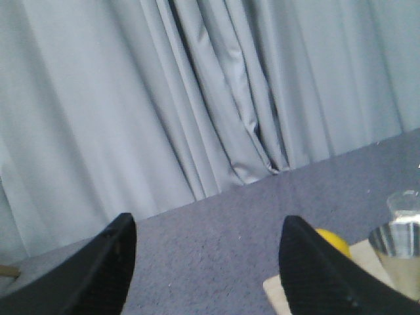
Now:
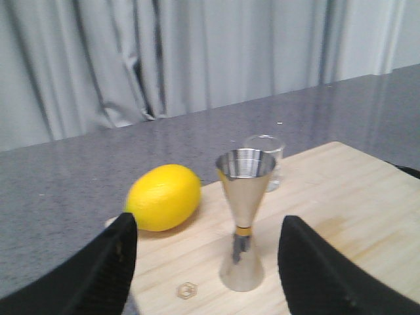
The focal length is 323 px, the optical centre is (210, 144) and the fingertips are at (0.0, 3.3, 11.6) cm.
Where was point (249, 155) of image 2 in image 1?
[402, 229]
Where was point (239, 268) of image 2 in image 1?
out of view
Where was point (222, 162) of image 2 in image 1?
[374, 237]
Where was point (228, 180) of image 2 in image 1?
[384, 255]
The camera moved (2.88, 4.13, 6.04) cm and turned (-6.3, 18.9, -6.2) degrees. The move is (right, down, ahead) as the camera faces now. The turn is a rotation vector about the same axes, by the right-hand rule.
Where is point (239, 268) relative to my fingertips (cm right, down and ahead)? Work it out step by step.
Match in image 1: out of view, so can't triangulate
Depth by eye ~ 28.5 cm
Right of the camera ~ 2.5 cm
Down from the camera ~ 10.8 cm
Offset = (right, down, depth) - fingertips = (2.5, 10.8, 28.5) - (0.0, 3.3, 11.6) = (2.5, 7.5, 16.9) cm
Between the fingers? no
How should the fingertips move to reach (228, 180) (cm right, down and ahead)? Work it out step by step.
Match in image 1: (384, 255)
Lens distortion: small
With the camera's turn undone = (384, 255) rotated by (6.3, -18.9, 6.2) degrees = (251, 218)
Disparity in y = 218 - 180 = 38 px
Pixels from centre = 218 - 144 = 74 px
Depth = (focal length * move down - pixels from centre * move ahead) / disparity = (323 * 4.13 - 74 * 6.04) / 38 = (1333.99 - 446.96) / 38 = 887.03 / 38 = 23.3 cm
Right of the camera = (x - centre x) * depth / focal length = (228 - 210) * 23.3 / 323 = 1.3 cm
Down from the camera = (y - centre y) * depth / focal length = (180 - 144) * 23.3 / 323 = 2.6 cm
Offset = (right, down, depth) - fingertips = (1.3, 2.6, 23.3) - (0.0, 3.3, 11.6) = (1.3, -0.7, 11.7) cm
Between the fingers? no
